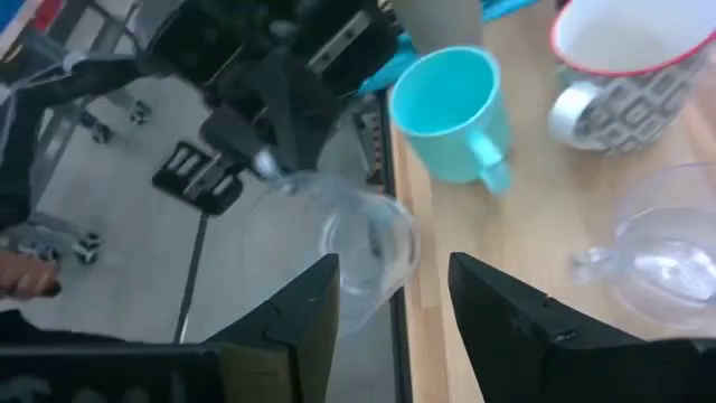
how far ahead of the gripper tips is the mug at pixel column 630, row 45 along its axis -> Roughly 6.2 in.
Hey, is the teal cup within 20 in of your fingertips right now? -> Yes.
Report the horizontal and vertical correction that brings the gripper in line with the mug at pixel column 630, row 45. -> Right 6.5 in, up 2.7 in.
